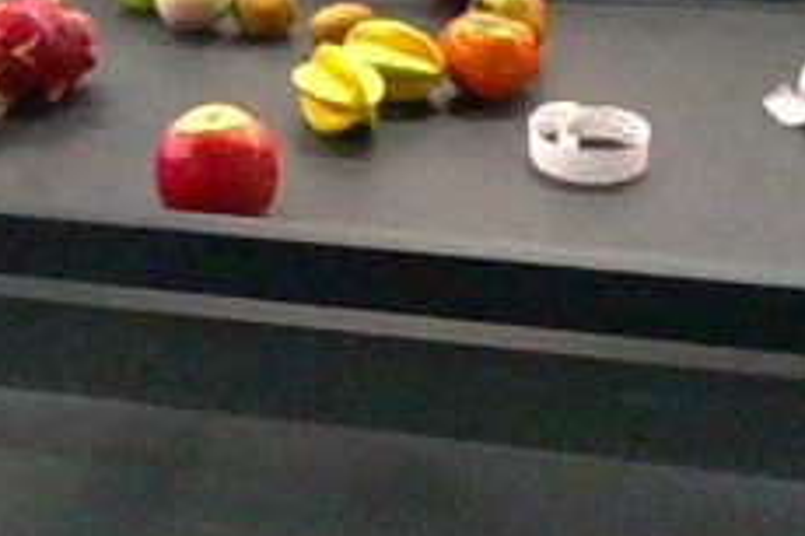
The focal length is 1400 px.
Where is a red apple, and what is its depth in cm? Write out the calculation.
Location: (218, 162)
Endpoints: (155, 152), (277, 163)
Apparent size = sqrt((277 - 155)**2 + (163 - 152)**2) = 122 px
Physical size ~ 9.3 cm
Distance from the camera = focal length * physical size / apparent size = 1400 * 9.3 / 122 = 106.7 cm
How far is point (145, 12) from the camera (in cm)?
151.1
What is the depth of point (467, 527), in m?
0.761
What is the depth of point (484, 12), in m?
1.311
